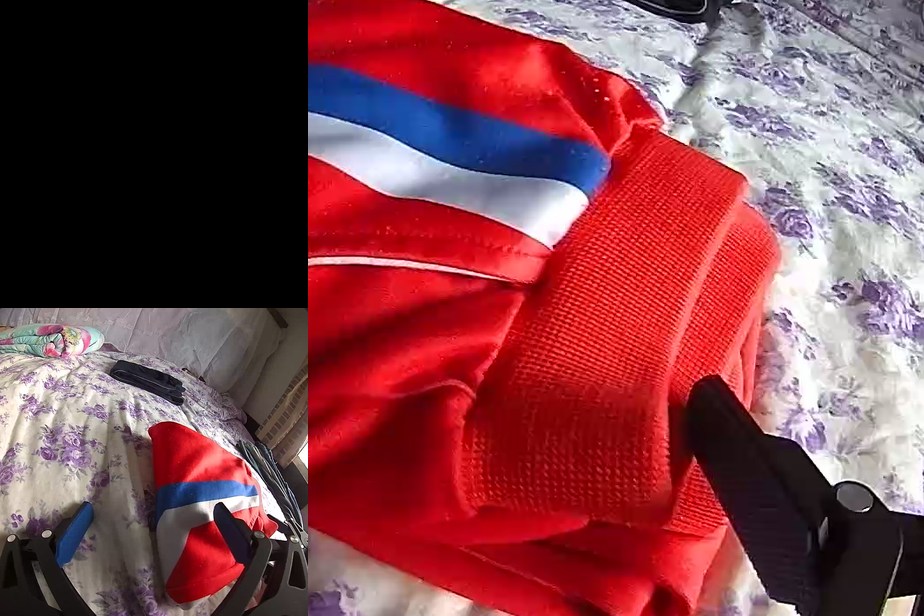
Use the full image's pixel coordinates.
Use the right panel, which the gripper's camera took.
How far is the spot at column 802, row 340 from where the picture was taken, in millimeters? 190 millimeters
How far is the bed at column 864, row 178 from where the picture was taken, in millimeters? 314 millimeters
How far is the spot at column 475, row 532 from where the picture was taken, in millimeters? 100 millimeters
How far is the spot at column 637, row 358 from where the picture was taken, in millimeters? 116 millimeters
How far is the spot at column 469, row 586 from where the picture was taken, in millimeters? 101 millimeters
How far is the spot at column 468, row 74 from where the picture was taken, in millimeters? 146 millimeters
